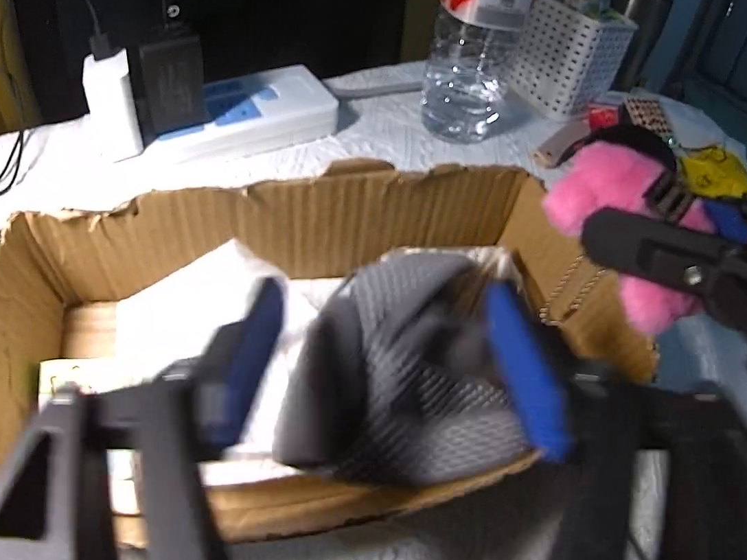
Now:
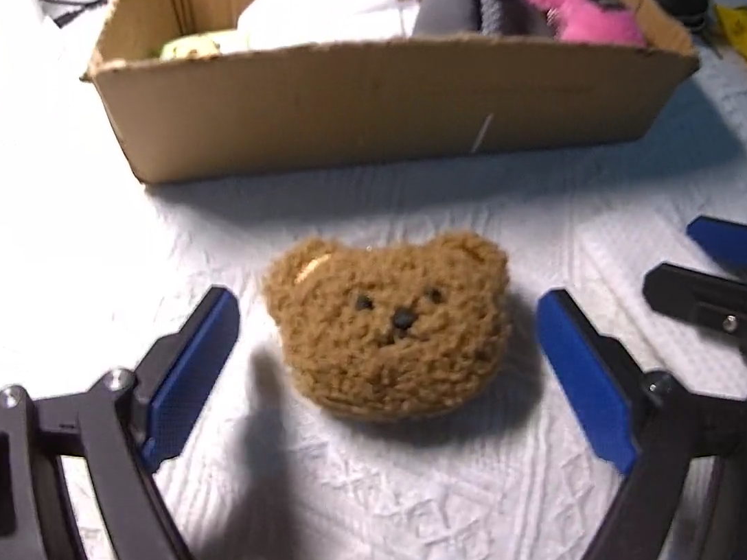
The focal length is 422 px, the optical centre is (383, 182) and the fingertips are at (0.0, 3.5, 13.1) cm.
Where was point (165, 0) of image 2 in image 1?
[33, 282]
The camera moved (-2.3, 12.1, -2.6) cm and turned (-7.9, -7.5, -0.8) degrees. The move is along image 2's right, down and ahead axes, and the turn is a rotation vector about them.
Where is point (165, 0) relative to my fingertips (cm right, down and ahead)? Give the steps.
Same point in image 1: (33, 282)
Lens distortion: too large to triangulate
Depth: about 18.7 cm
Right of the camera: about -11.6 cm
Down from the camera: about -9.7 cm
From the fingertips = (right, down, depth) - fingertips = (-11.6, -9.7, 18.7) - (0.0, 3.5, 13.1) = (-11.6, -13.2, 5.6) cm
Between the fingers? no
